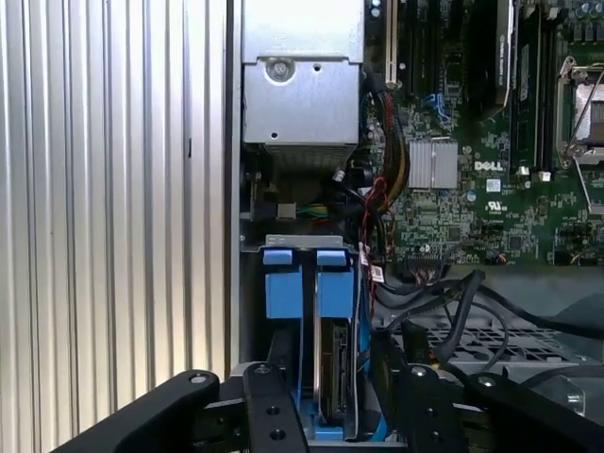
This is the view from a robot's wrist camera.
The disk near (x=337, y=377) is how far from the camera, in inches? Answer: 8.7
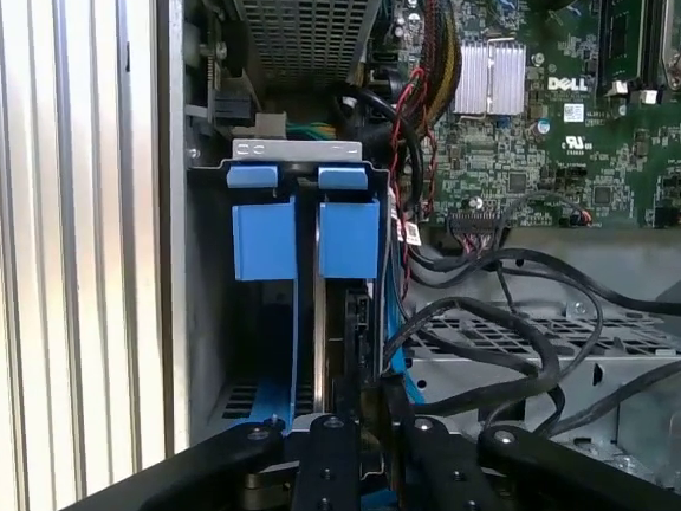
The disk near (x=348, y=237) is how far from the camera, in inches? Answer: 6.4
